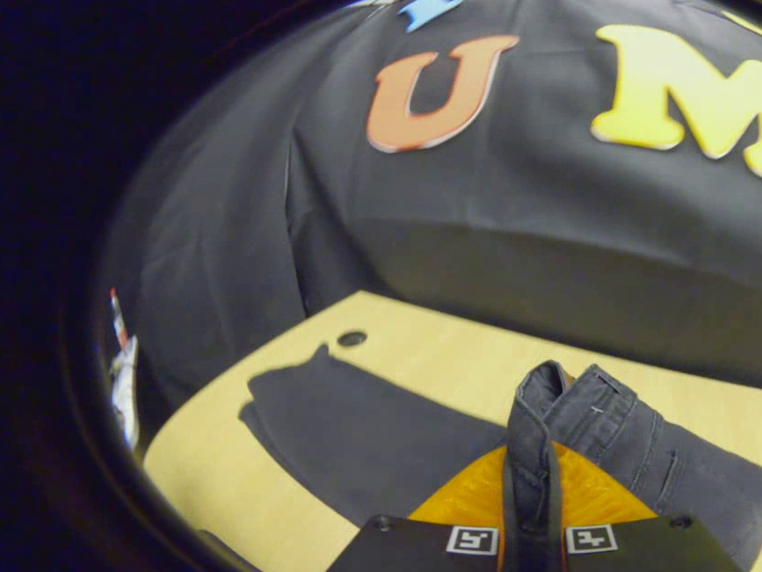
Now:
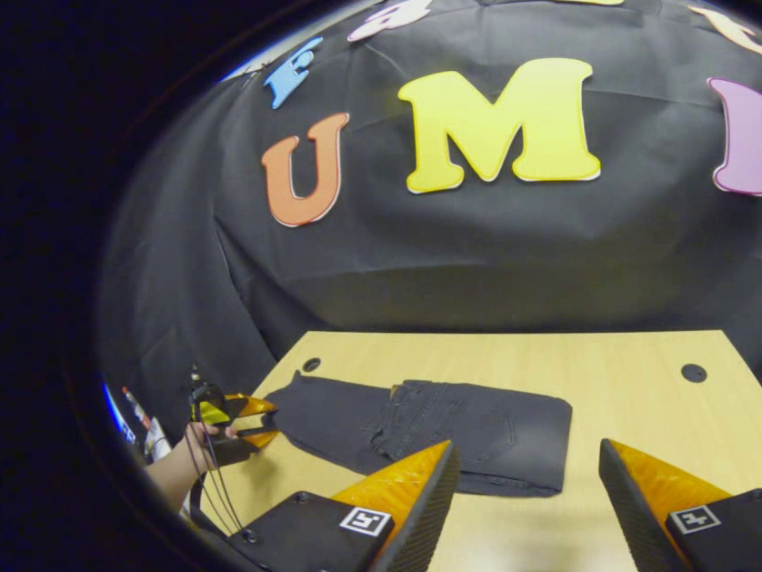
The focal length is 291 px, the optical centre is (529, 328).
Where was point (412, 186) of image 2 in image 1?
[600, 129]
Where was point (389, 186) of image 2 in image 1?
[561, 122]
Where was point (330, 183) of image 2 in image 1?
[467, 104]
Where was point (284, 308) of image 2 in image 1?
[338, 254]
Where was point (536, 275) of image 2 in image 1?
[733, 297]
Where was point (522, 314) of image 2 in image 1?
[688, 346]
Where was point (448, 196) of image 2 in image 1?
[651, 158]
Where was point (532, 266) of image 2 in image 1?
[734, 285]
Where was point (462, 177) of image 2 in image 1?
[678, 140]
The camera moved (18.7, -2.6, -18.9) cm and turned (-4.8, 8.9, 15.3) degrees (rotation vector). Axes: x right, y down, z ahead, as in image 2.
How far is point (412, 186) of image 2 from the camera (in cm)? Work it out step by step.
In image 1: (600, 129)
Lens distortion: too large to triangulate
Depth ~ 45.3 cm
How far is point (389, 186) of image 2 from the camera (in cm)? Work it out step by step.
In image 1: (561, 122)
Lens distortion: too large to triangulate
Depth ~ 45.4 cm
